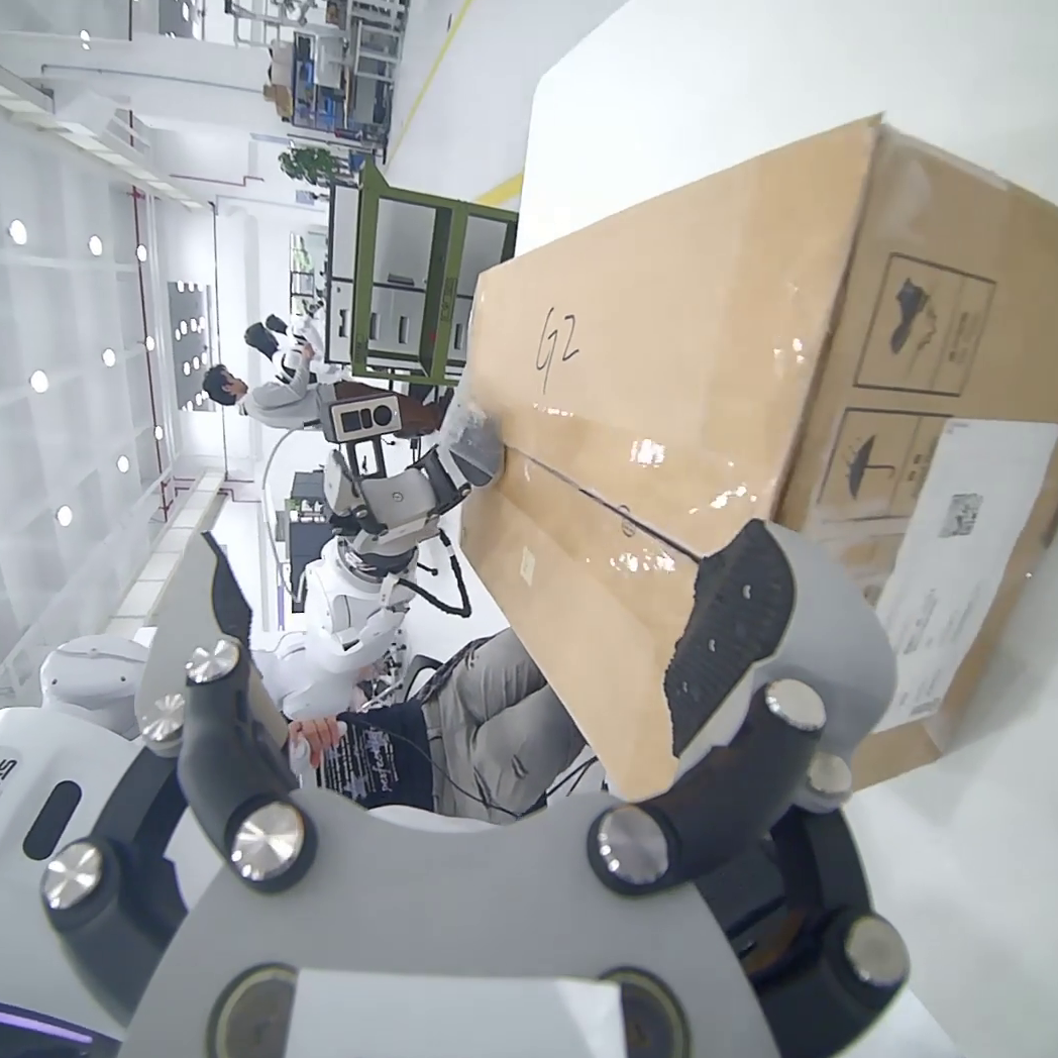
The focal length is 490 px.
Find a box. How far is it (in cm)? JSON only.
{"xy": [855, 339], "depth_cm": 11.5}
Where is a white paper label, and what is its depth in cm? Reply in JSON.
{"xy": [348, 1017], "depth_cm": 4.1}
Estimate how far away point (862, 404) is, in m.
0.123
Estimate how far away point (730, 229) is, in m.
0.142
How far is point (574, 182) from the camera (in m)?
0.555
